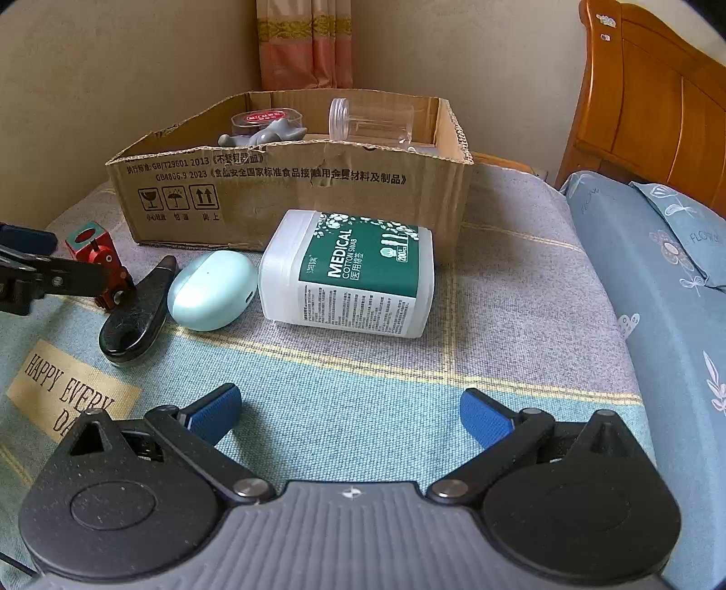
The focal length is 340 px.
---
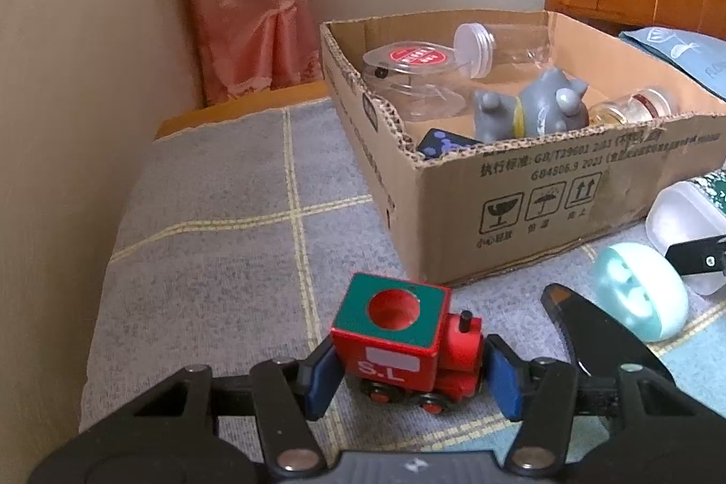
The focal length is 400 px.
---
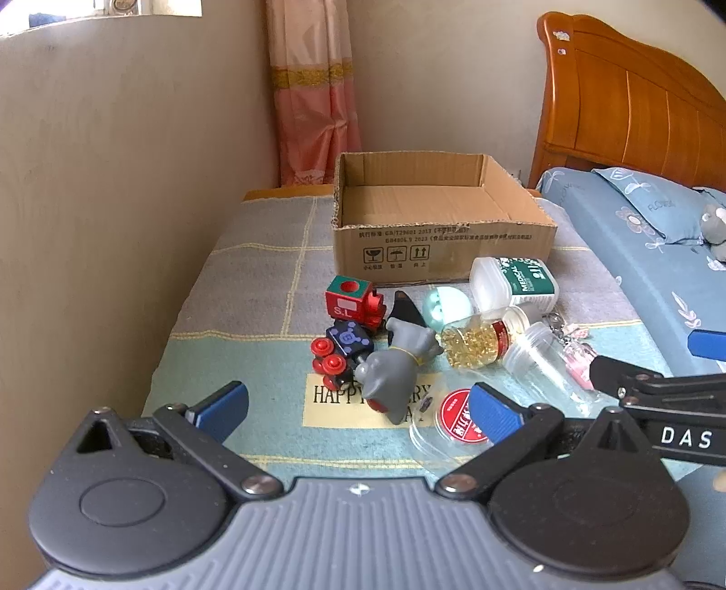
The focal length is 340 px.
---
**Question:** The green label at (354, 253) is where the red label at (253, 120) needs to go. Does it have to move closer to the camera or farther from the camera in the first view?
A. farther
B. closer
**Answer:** B.

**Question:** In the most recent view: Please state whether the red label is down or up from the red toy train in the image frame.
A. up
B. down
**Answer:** B.

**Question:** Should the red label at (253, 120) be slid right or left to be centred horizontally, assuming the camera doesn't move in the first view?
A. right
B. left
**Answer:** A.

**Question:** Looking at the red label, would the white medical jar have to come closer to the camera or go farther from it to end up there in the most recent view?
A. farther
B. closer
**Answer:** B.

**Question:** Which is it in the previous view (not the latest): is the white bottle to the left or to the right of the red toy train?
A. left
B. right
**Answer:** B.

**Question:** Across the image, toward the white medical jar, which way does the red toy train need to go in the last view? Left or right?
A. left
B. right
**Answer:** B.

